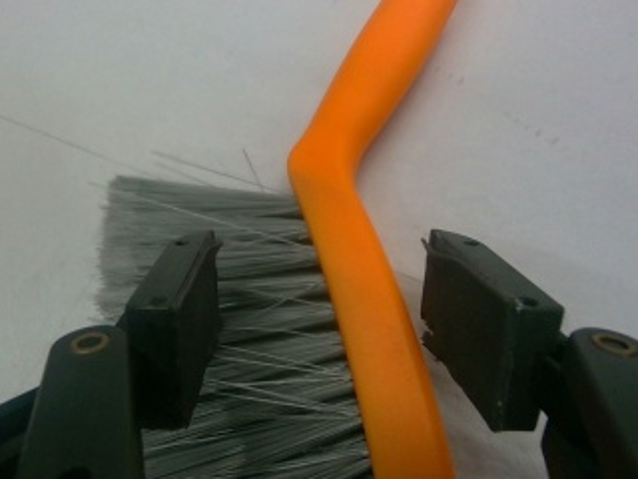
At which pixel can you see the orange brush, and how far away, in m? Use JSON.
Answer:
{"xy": [359, 290], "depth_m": 0.095}

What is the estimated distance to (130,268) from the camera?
0.13m

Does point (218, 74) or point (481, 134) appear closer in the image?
point (481, 134)

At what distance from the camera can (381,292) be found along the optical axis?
9.4 cm

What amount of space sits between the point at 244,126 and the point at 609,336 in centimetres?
12.3

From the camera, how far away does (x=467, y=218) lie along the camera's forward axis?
0.416ft

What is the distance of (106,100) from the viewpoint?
169 mm

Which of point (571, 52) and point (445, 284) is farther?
point (571, 52)

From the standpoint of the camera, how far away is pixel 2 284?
0.462 ft

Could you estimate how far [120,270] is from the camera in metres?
0.13

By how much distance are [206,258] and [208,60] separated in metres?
0.11

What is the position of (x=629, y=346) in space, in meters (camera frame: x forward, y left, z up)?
(0.065, -0.044, -0.015)

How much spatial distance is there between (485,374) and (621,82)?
112 millimetres

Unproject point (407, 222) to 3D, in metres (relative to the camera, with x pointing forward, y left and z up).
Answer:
(0.129, -0.025, 0.005)

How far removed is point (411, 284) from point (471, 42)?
0.10 meters

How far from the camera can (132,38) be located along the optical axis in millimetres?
182

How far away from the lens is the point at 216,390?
96 mm

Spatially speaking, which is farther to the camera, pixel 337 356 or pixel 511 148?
pixel 511 148
